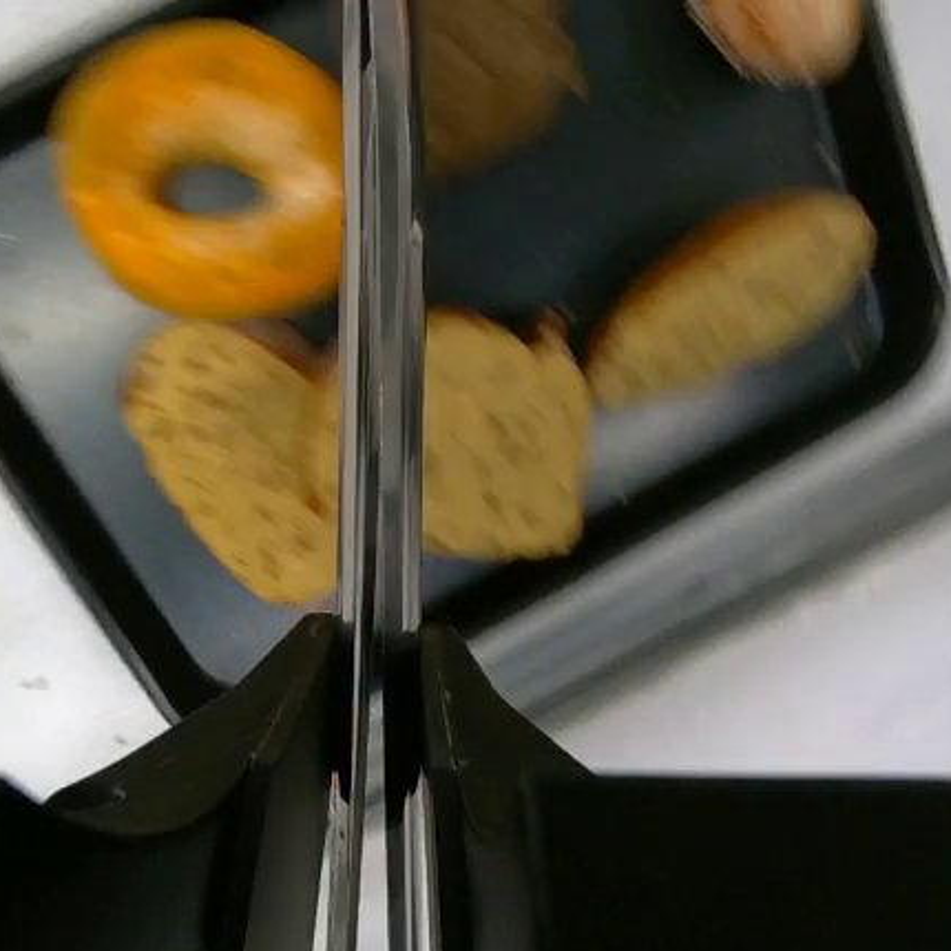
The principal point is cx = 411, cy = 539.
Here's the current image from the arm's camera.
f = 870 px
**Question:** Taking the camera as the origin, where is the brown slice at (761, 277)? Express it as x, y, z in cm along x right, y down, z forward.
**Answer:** (12.4, -9.2, 30.5)

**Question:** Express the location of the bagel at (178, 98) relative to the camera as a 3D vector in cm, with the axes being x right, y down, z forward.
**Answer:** (-6.8, -12.9, 25.2)

